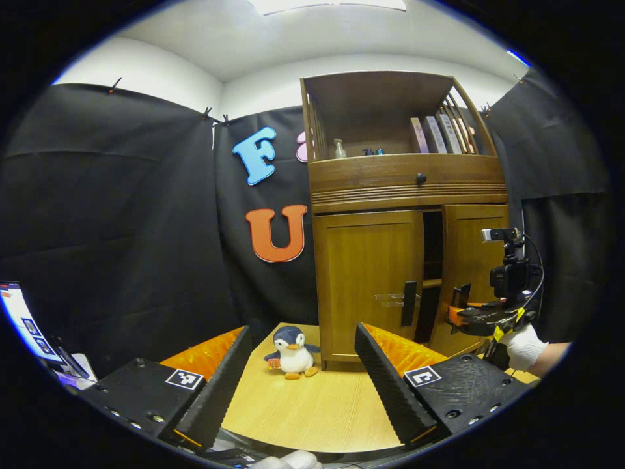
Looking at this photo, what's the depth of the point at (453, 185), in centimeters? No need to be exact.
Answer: 41
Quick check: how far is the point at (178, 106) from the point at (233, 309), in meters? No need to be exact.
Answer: 1.26
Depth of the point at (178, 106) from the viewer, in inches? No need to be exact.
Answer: 28
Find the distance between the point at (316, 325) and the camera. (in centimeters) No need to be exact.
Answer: 95
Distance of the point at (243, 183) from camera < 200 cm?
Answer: Yes.
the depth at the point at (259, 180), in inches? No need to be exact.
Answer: 39
